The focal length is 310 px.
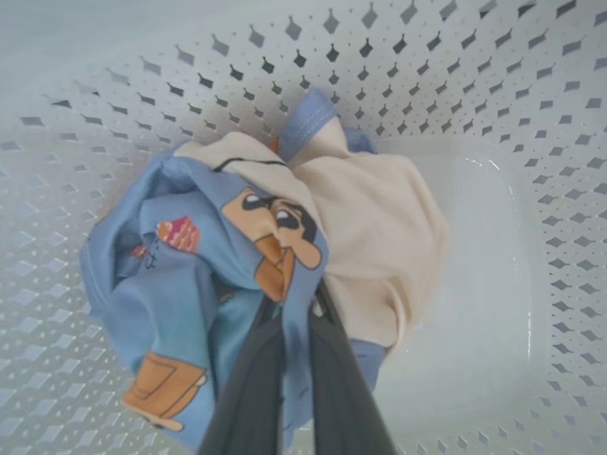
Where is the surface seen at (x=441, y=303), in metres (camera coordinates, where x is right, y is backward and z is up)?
(0.073, -0.163, -0.041)

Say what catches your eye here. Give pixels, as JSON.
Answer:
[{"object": "clothes", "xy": [257, 253]}]

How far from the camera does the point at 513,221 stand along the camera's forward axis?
0.155 meters

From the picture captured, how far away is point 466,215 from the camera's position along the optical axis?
0.521 ft

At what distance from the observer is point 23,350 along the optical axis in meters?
0.115

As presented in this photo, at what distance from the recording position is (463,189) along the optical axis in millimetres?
157

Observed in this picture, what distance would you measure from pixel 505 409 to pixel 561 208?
10.7cm

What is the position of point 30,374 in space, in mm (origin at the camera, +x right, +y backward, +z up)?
(-107, -117, -58)

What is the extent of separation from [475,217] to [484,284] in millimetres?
35

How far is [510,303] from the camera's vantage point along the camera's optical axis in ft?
0.515

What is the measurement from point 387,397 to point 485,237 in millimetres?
100

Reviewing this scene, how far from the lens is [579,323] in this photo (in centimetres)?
14.2

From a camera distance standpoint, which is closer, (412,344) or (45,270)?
(45,270)

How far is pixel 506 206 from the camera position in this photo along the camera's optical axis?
0.508 ft

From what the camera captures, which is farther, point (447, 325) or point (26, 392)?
point (447, 325)

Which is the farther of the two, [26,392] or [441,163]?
[441,163]

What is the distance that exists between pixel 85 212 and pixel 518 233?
20.3 centimetres

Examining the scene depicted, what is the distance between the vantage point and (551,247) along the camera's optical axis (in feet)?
0.485
